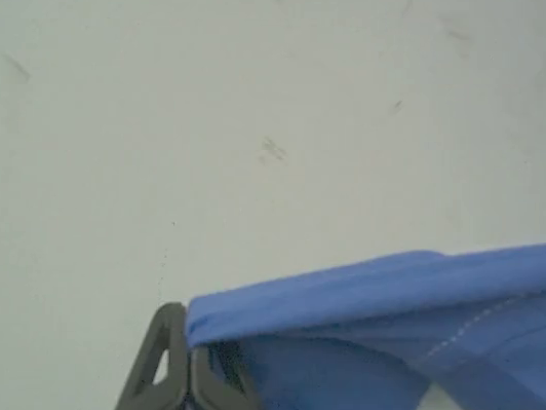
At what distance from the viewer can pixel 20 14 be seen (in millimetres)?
277

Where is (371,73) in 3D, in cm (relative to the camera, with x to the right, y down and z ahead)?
(5.9, -8.0, 32.9)

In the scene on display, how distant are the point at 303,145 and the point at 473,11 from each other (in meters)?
0.137

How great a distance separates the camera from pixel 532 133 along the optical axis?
35.3 centimetres

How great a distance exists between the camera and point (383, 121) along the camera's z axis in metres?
0.331

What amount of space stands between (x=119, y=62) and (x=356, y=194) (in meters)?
0.164

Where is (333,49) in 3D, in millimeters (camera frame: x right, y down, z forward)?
(35, -94, 323)

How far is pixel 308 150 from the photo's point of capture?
0.320 metres

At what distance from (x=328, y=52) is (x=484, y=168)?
12.5cm

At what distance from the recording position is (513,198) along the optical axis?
35.0 centimetres

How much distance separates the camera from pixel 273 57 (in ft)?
1.033

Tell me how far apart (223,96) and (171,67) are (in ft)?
0.114

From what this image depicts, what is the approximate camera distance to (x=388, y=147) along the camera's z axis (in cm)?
33.1

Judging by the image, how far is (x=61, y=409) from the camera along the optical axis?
0.899ft
